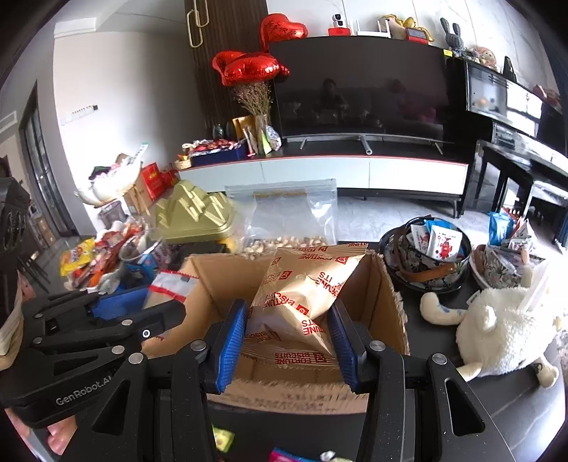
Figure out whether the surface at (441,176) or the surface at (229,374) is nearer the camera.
The surface at (229,374).
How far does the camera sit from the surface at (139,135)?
73.4 inches.
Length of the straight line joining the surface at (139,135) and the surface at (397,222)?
106.2 inches.
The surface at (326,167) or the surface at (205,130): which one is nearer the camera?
The surface at (326,167).
